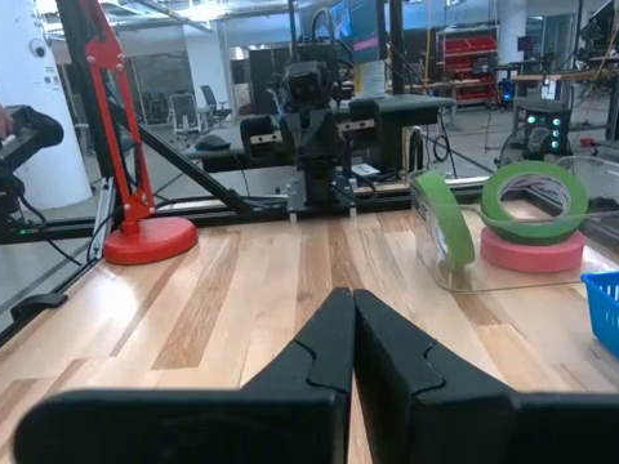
camera to pixel <204, 110> distance pls
Use a full sentence. The scene depth at pixel <204, 110> is 4212 millimeters.
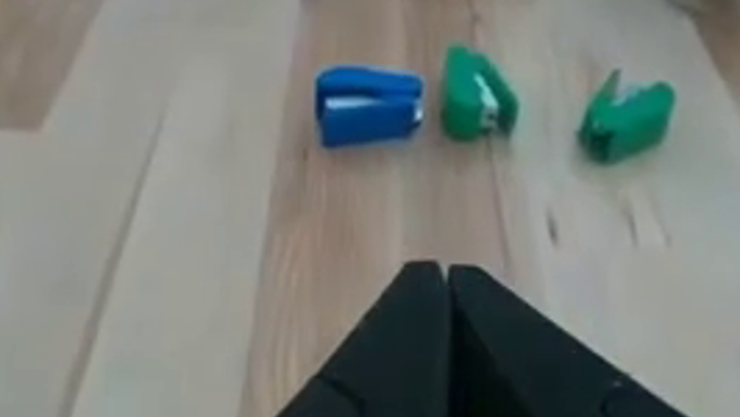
camera to pixel <529, 101> distance pls
Use a full sentence. The scene depth at pixel <529, 101> is 350 millimeters.
